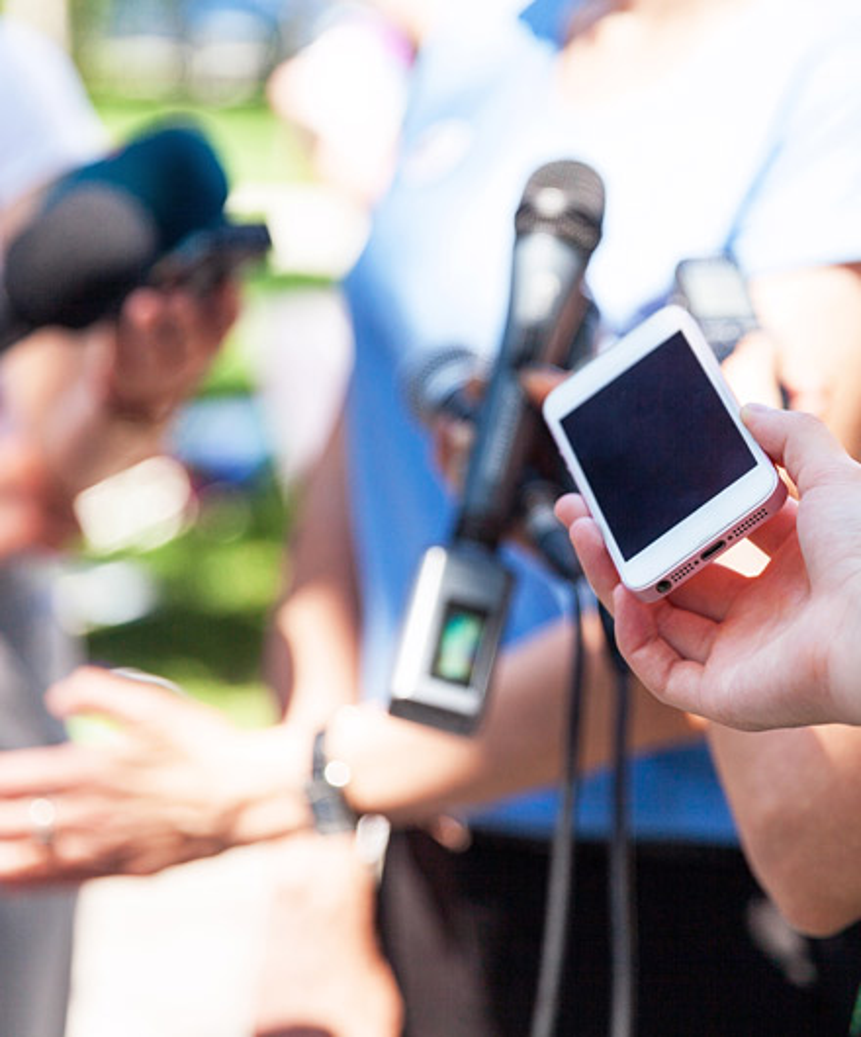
- What's the overall length of the black microphone at <499, 462>? Use m.
- Somewhere around 0.24 m.
- How much is the width of the white smartphone at <662, 454>? Use m.
- I'd say 0.06 m.
- distance from camera to the white smartphone at <662, 454>? Use m.
- It's about 0.84 m away.
